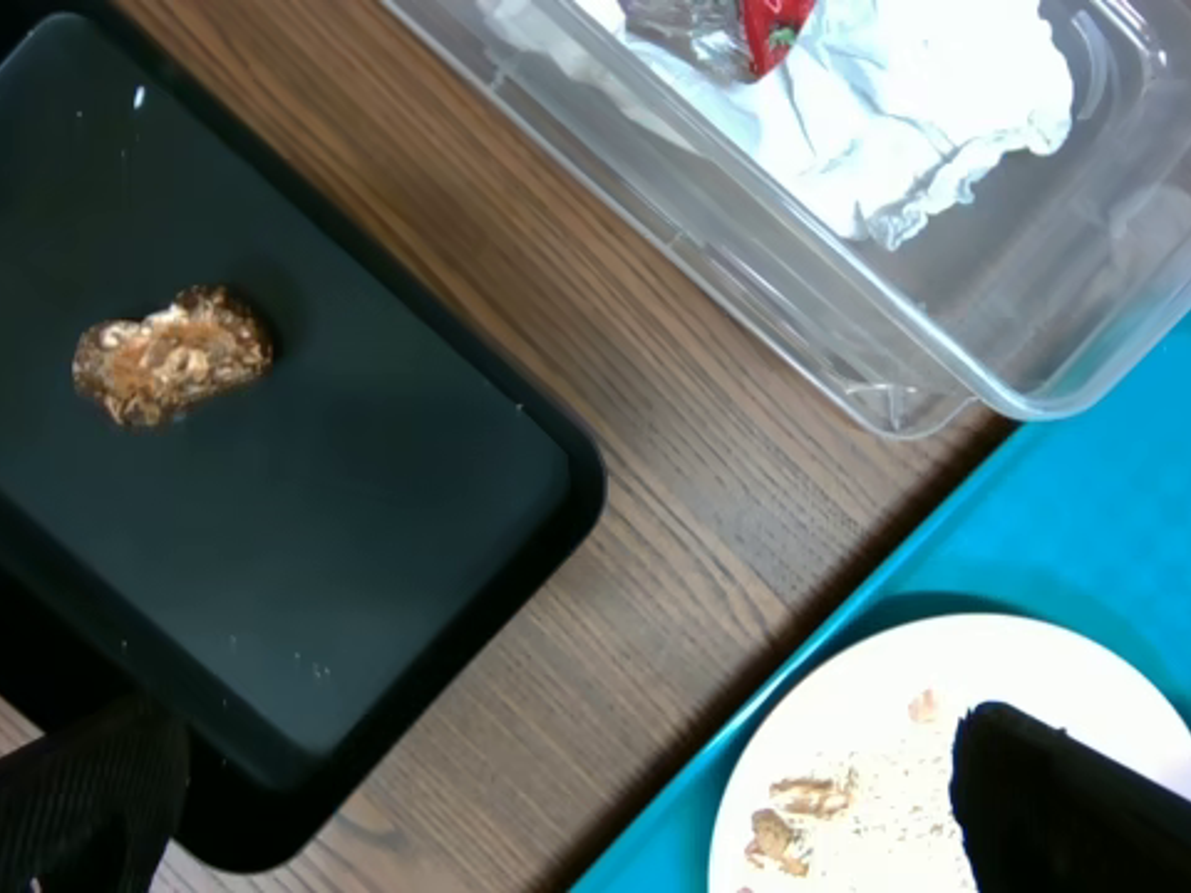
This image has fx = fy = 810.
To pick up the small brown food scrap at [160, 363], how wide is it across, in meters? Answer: roughly 0.03 meters
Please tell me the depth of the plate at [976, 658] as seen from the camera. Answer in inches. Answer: Estimated at 12 inches.
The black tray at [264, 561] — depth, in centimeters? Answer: About 29 centimeters from the camera.
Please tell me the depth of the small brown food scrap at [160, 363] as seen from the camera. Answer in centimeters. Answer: Approximately 27 centimeters.
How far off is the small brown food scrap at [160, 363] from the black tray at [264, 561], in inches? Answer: They're about 3 inches apart.
